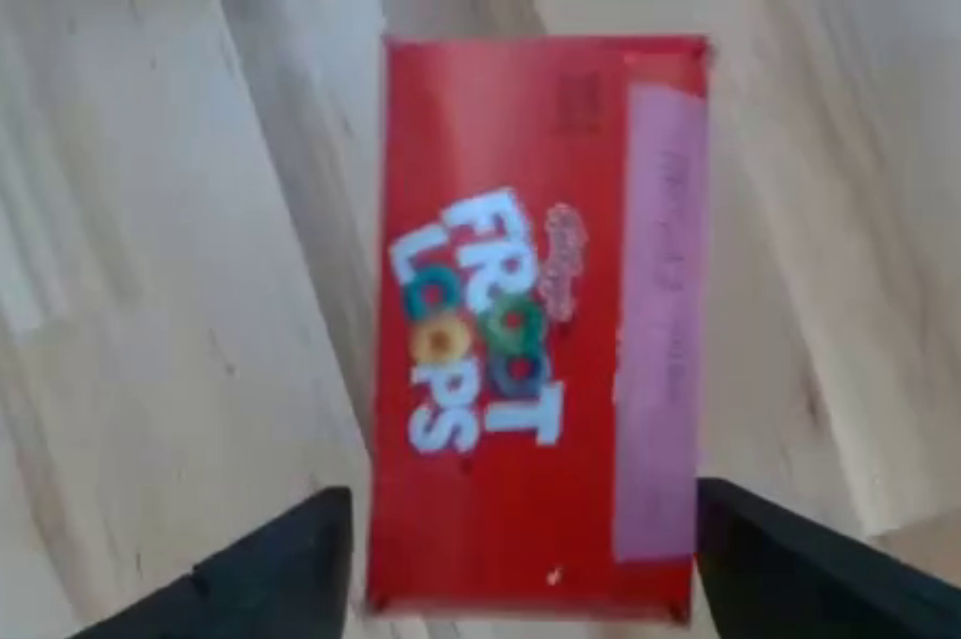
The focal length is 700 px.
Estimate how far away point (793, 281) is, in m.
0.206
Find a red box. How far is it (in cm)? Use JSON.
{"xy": [545, 141], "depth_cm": 9.3}
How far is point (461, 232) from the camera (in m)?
0.093
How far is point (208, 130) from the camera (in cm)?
20.3
